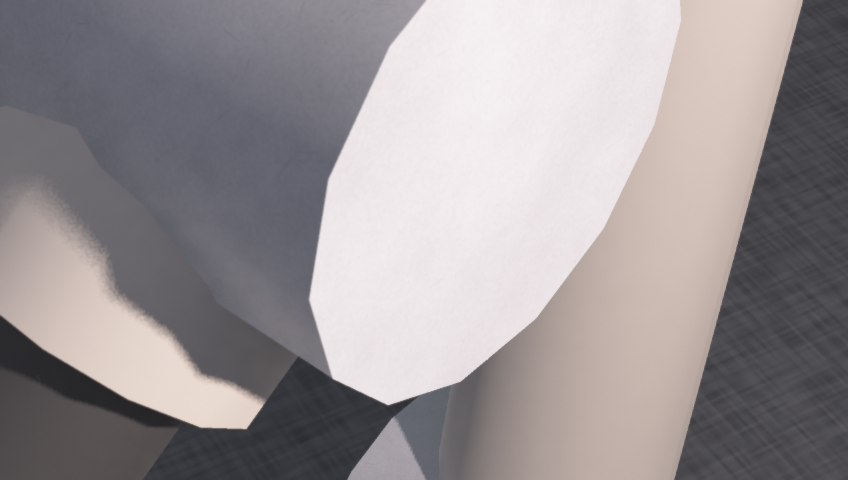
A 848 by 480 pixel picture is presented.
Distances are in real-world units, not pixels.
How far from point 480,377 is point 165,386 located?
0.303m

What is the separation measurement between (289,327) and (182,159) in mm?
35

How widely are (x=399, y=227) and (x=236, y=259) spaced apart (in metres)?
0.029

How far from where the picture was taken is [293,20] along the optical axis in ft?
1.132

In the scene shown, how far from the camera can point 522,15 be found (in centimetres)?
36.4

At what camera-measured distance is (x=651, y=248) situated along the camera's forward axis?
24.80 inches

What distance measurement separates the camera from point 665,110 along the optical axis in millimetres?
602

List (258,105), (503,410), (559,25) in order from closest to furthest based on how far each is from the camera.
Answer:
(258,105)
(559,25)
(503,410)

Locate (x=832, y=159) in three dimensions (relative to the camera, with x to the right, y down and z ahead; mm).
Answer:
(224, -44, 1134)

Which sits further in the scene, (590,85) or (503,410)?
(503,410)

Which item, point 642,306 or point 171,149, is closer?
point 171,149

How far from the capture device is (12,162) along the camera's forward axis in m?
0.385

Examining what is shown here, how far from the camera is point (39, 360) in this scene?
394 mm

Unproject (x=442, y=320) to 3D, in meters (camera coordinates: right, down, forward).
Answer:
(0.004, 0.015, 0.393)

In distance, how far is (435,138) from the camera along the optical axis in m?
0.360

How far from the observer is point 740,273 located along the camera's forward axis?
41.99 inches

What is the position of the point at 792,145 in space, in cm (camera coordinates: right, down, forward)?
(20.4, -5.2, 114.3)

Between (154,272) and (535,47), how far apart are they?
0.081m

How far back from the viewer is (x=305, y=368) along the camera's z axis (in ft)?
3.327

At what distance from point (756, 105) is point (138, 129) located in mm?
292

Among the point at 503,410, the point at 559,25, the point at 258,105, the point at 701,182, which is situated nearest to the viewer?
the point at 258,105

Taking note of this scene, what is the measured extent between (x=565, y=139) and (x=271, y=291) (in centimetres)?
7.1

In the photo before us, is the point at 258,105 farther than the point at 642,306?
No
